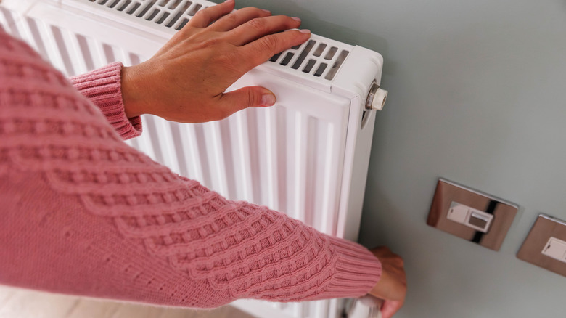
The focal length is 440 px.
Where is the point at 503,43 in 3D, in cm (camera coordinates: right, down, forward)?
(24, -12, 47)

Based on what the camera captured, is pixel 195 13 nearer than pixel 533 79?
No

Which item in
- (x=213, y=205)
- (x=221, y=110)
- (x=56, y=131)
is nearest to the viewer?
(x=56, y=131)

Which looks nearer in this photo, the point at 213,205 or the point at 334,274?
the point at 213,205

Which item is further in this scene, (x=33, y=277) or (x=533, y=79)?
(x=533, y=79)

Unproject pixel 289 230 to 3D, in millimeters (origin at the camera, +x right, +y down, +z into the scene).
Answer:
(8, 80, 491)

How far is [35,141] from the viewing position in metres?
0.30

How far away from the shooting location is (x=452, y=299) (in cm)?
81

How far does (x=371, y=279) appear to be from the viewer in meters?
0.65

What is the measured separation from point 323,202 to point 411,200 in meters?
0.17

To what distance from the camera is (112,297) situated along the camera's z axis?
37cm

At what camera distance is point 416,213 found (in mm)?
721

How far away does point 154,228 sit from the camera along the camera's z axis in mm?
367

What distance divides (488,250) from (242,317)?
1.94 feet

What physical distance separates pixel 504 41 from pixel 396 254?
17.1 inches

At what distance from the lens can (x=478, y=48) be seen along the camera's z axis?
490 mm

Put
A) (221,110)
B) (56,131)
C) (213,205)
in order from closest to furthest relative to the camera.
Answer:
(56,131)
(213,205)
(221,110)

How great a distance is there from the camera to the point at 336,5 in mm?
539

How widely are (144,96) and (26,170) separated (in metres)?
0.23

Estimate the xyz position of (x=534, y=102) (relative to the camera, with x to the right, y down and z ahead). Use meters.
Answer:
(0.29, -0.06, 0.50)

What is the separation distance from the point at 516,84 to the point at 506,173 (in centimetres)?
14

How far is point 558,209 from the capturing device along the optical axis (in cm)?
58

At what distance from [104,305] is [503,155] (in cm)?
92
